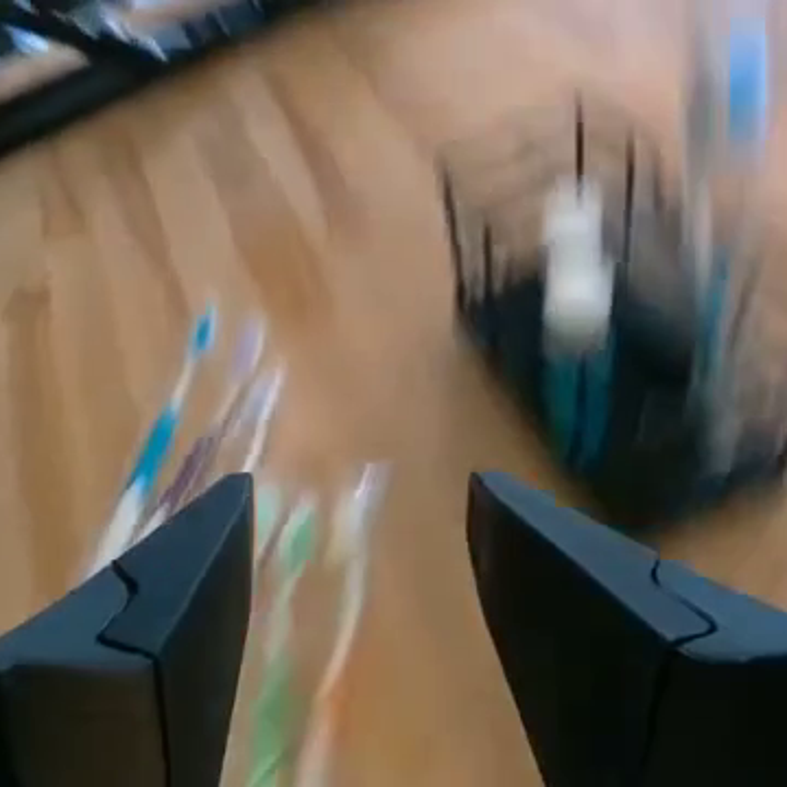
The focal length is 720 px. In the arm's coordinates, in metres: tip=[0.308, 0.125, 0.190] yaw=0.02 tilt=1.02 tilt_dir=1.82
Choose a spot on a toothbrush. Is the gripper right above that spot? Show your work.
Toothbrush: at (123, 523)
Spot straight below the gripper: (527, 734)
Gap right in the picture: about -0.182 m
Gap up in the picture: about 0.108 m
Picture right, in the arm's axes = (cos(yaw), sin(yaw)) = (cos(0.02), sin(0.02)) = (1.000, 0.020)
Picture up, in the arm's axes = (-sin(yaw), cos(yaw)) = (-0.020, 1.000)
Move = gap right * picture right + gap up * picture up = -0.182 * (1.000, 0.020) + 0.108 * (-0.020, 1.000) = (-0.184, 0.104) m
Target = tip + move = (0.308, 0.125) + (-0.184, 0.104) = (0.124, 0.229) m
Length of the move = sqrt((-0.184)^2 + 0.104^2) = 0.211 m
Lined up (within 0.02 m)? 0.211 >= 0.02, so no
